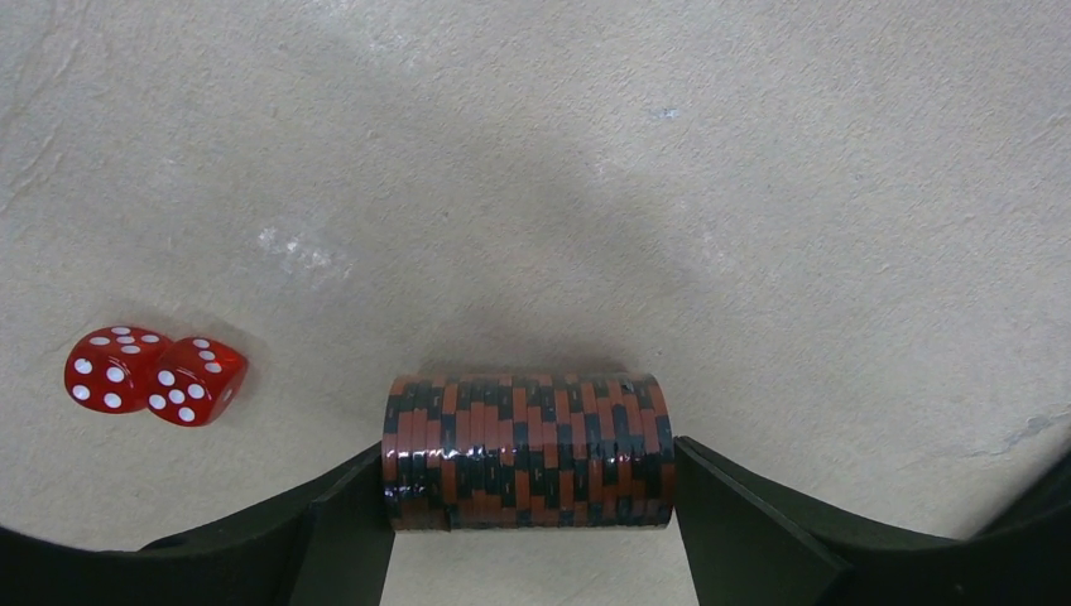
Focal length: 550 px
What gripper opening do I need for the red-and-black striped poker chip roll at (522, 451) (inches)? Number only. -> 1.4
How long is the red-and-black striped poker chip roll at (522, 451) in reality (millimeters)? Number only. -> 65
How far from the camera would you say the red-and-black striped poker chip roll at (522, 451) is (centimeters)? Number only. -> 12.3
